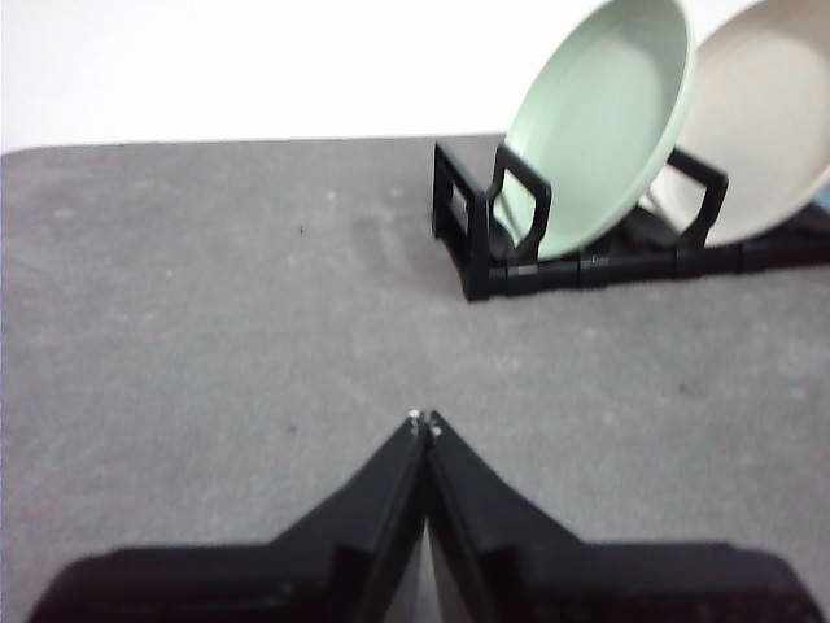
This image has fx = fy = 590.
TCP to the green plate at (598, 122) along tool axis - 0.349m
approach-axis distance from the fingertips to the rack at (643, 249) - 0.329m
the rack at (643, 249) left-right relation to gripper - right
lateral gap from the jaws to the green plate - 0.130m to the right
Fingers up or down in cam image for the green plate - up
